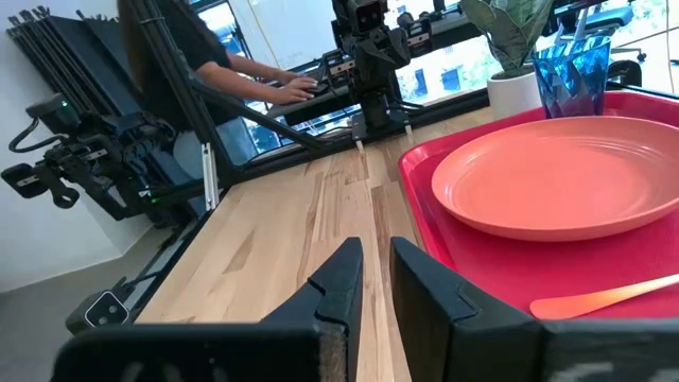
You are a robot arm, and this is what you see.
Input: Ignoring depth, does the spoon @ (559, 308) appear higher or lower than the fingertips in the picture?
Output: lower
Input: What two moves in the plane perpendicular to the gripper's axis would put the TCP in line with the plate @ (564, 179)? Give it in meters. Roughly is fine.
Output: 0.24 m to the right, 0.07 m down
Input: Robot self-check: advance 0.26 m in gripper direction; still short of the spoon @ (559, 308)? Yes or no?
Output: no
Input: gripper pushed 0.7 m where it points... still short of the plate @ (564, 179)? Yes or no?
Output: no
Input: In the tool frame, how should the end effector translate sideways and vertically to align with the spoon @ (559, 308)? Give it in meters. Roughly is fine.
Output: 0.15 m to the right, 0.12 m down
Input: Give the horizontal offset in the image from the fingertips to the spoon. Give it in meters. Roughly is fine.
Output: 0.15 m to the right
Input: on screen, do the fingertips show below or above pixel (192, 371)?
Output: above
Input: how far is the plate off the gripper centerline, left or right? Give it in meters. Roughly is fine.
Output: 0.24 m to the right
